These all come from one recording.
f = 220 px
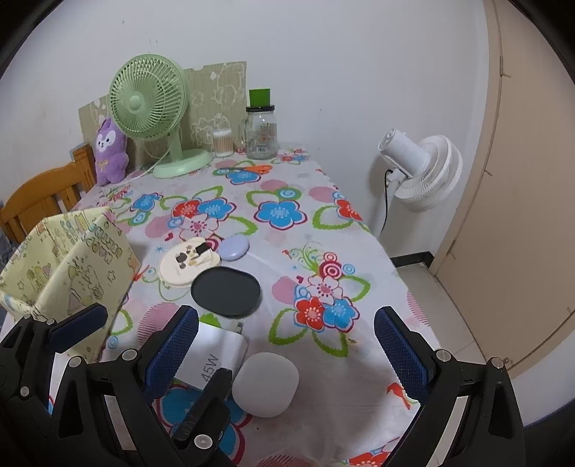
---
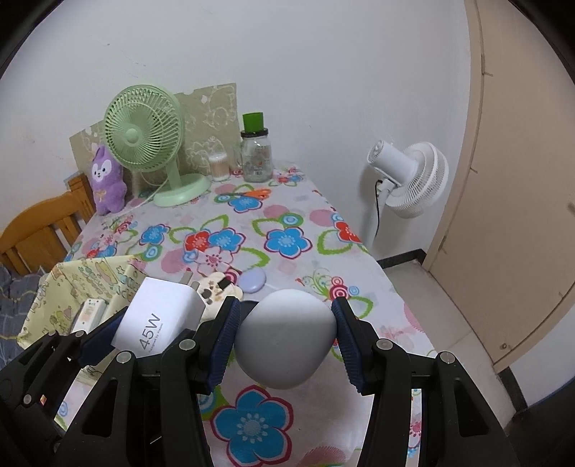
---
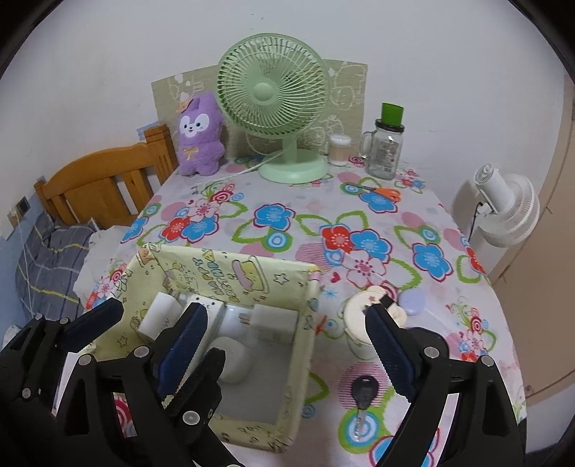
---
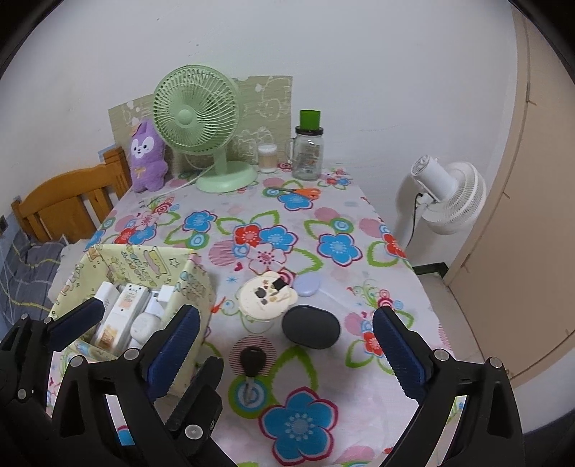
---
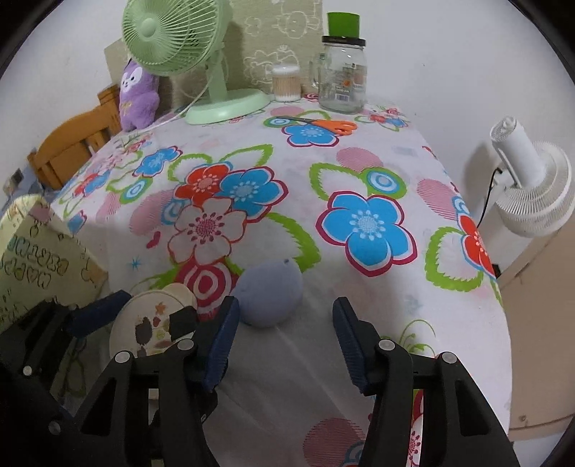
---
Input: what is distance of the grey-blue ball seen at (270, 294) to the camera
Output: 0.129 m
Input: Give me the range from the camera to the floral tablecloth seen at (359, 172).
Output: 0.208 m
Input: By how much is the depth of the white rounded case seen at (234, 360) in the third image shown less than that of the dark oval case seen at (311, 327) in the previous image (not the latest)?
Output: 0.064 m
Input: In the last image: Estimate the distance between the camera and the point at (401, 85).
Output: 0.349 m
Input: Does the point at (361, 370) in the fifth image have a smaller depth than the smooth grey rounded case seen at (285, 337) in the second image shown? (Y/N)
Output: Y
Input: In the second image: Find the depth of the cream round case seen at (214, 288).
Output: 0.296 m
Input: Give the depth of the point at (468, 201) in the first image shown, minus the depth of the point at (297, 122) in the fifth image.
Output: 0.527 m
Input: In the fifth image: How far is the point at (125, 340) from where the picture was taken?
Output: 0.108 m
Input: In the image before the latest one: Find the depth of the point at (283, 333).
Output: 0.268 m
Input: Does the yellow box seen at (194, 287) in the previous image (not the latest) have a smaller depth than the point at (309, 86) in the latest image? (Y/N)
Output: Y
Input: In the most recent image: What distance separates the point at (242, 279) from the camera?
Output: 0.138 m
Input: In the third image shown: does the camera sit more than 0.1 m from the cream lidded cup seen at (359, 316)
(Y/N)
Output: Y
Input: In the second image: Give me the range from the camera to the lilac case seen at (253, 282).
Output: 0.305 m
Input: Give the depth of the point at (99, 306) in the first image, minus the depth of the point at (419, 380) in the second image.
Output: 0.051 m
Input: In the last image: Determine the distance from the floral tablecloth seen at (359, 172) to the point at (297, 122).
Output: 0.152 m
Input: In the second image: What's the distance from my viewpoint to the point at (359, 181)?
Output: 0.824 m
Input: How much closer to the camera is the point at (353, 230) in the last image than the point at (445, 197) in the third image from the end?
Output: 0.505 m
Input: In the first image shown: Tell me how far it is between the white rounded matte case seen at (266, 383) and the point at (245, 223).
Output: 0.231 m
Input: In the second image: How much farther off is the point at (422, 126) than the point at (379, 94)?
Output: 0.102 m
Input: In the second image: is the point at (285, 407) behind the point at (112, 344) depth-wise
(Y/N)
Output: Y
